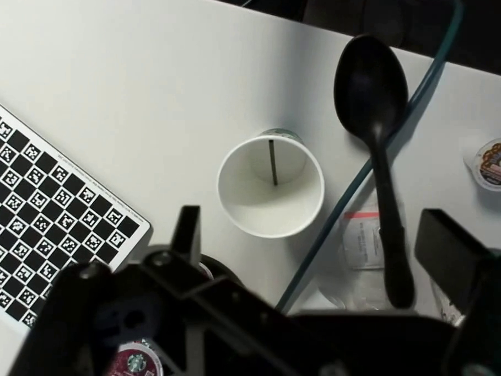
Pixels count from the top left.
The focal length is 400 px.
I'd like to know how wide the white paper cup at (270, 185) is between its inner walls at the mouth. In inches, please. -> 3.2 inches.
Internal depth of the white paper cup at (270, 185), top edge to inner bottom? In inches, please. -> 4.1 inches.
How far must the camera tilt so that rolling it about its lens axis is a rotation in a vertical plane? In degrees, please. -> 70°.
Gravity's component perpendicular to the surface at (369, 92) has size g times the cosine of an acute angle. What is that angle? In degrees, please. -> 14°.
